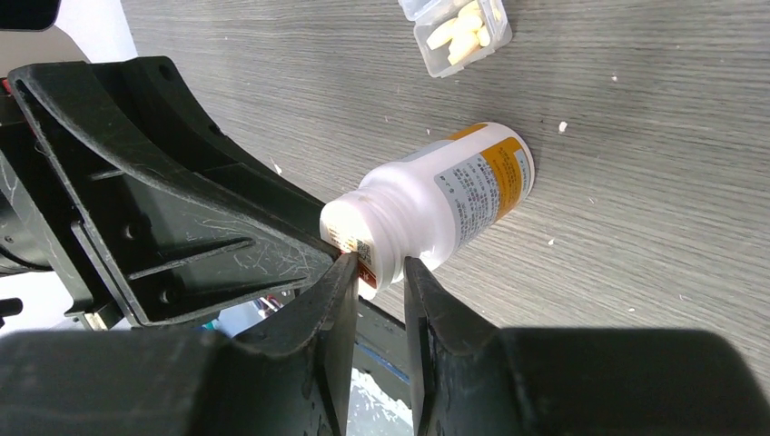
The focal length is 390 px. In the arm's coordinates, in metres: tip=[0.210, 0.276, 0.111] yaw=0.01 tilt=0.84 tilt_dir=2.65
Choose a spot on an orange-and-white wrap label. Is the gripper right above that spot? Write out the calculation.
Orange-and-white wrap label: at (479, 186)
Going straight down, the gripper lands at: (379, 263)
Gap right in the image ≈ 0.008 m
Gap up in the image ≈ 0.018 m
Image right, in the arm's axes = (cos(yaw), sin(yaw)) = (cos(0.01), sin(0.01)) = (1.000, 0.010)
Image up, in the arm's axes = (-sin(yaw), cos(yaw)) = (-0.010, 1.000)
Move = gap right × image right + gap up × image up = 0.008 × (1.000, 0.010) + 0.018 × (-0.010, 1.000) = (0.008, 0.018) m
New position = tip + move = (0.210, 0.276) + (0.008, 0.018) = (0.218, 0.294) m
Length of the move = √(0.008² + 0.018²) = 0.01970 m
Lined up (within 0.02 m)? 0.01970 < 0.02, so yes
